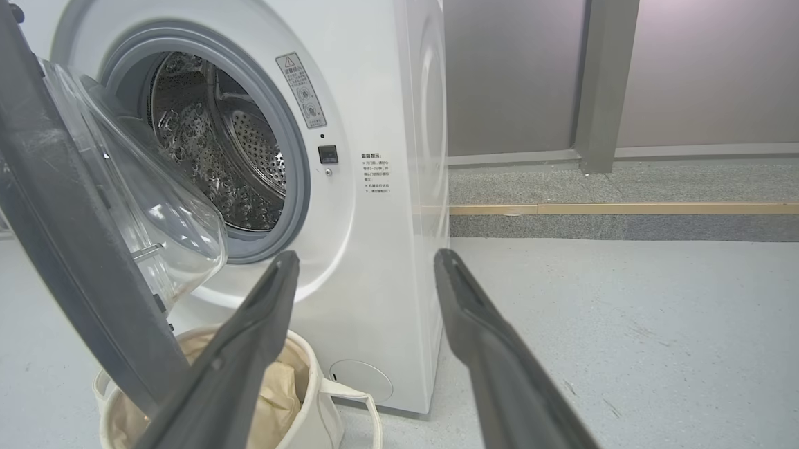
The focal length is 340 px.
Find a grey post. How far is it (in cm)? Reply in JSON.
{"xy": [607, 67], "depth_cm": 101.3}
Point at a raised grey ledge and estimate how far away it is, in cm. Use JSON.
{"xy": [651, 182], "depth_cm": 102.9}
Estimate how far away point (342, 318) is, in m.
0.511
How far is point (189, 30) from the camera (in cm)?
39.2
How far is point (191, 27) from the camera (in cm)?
39.1
